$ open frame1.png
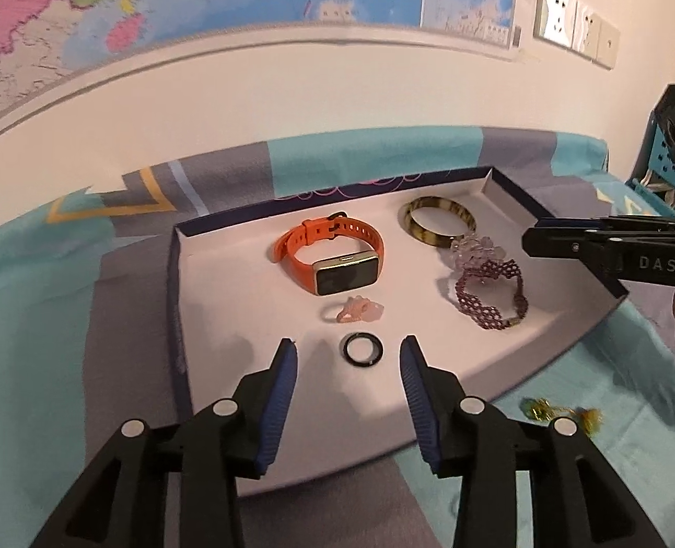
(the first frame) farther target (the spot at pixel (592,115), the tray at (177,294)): the spot at pixel (592,115)
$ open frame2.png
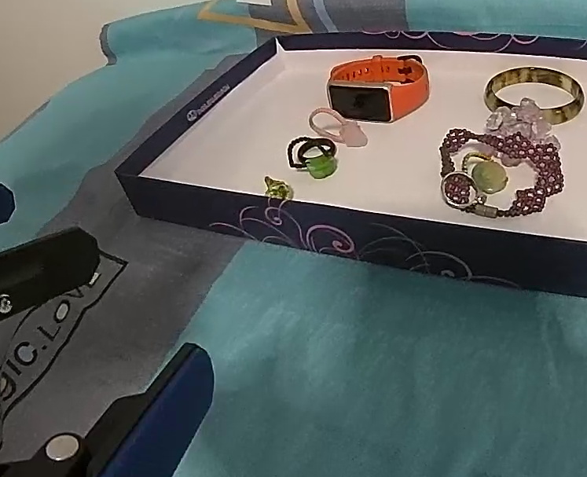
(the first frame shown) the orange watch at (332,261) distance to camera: 19.2 centimetres
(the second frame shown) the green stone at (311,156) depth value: 27.3 centimetres
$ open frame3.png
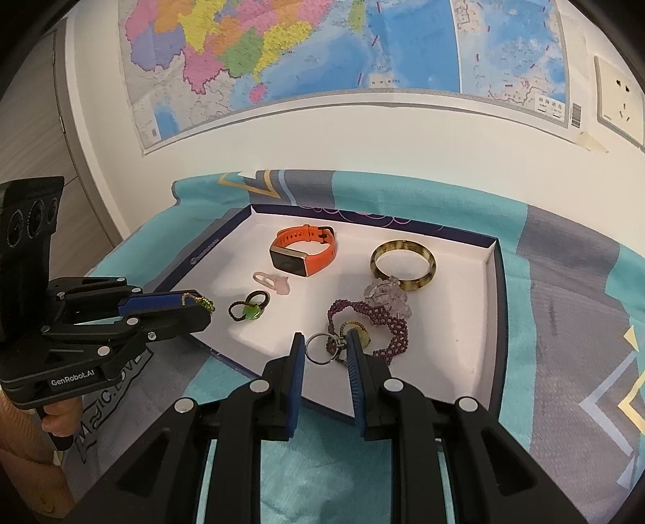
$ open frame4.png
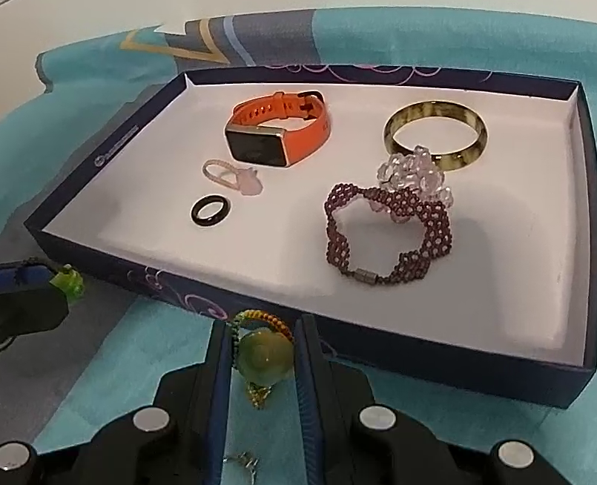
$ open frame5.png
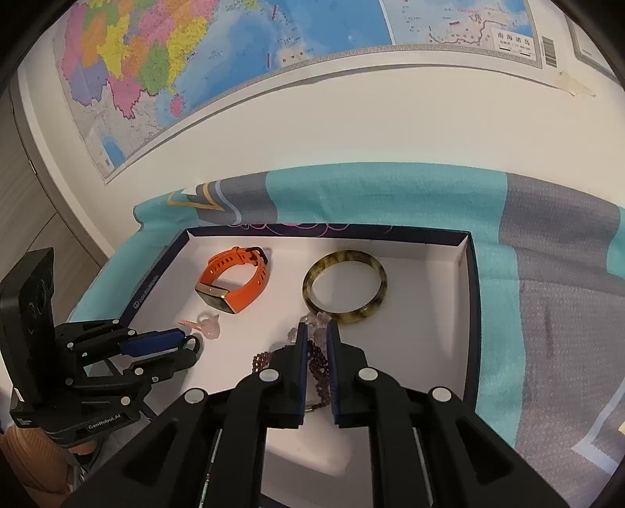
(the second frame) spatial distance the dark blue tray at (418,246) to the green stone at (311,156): 11.1 centimetres
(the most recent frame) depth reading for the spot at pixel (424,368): 12.1 centimetres
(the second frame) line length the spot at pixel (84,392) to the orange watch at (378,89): 22.3 centimetres
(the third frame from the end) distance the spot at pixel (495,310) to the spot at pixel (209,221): 39.8 centimetres
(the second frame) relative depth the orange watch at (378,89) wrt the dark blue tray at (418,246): 8.5 centimetres
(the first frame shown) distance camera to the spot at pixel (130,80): 19.6 centimetres
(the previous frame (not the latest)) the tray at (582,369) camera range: 11.8 centimetres
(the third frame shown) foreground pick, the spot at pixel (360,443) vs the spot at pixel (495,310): the spot at pixel (360,443)
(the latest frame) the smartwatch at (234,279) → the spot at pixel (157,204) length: 32.6 centimetres
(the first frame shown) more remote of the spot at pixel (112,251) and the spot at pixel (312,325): the spot at pixel (112,251)
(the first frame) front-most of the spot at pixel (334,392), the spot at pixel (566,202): the spot at pixel (334,392)
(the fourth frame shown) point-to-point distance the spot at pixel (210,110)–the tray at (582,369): 31.0 centimetres
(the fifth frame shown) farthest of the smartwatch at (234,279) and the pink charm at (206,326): the smartwatch
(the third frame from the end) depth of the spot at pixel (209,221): 36.3 centimetres
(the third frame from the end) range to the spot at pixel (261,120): 31.5 centimetres
